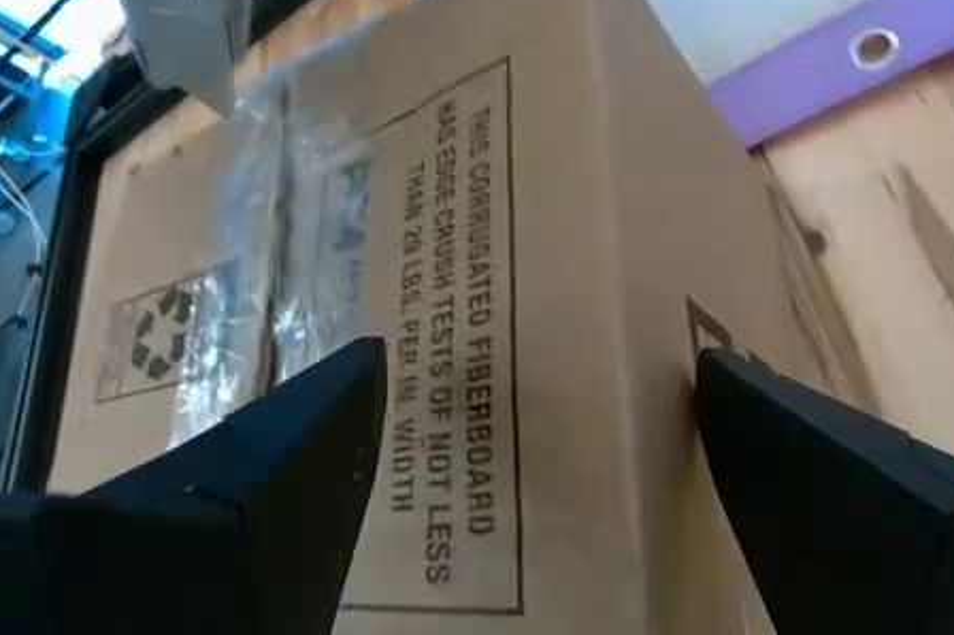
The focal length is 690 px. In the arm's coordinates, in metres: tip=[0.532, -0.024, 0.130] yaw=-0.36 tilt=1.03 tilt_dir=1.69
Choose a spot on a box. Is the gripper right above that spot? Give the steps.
Box: at (429, 295)
Where the gripper would land: (542, 379)
Gap right in the picture ≈ -0.015 m
Gap up in the picture ≈ 0.016 m
Picture right, in the arm's axes = (cos(yaw), sin(yaw)) = (cos(-0.36), sin(-0.36)) = (0.936, -0.352)
Picture up, in the arm's axes = (-sin(yaw), cos(yaw)) = (0.352, 0.936)
Move = gap right × picture right + gap up × picture up = -0.015 × (0.936, -0.352) + 0.016 × (0.352, 0.936) = (-0.008, 0.020) m
Target = tip + move = (0.532, -0.024) + (-0.008, 0.020) = (0.524, -0.004) m
Distance to move = √((-0.008)² + 0.020²) = 0.022 m
Lined up (within 0.02 m)? 0.022 ≥ 0.02, so no
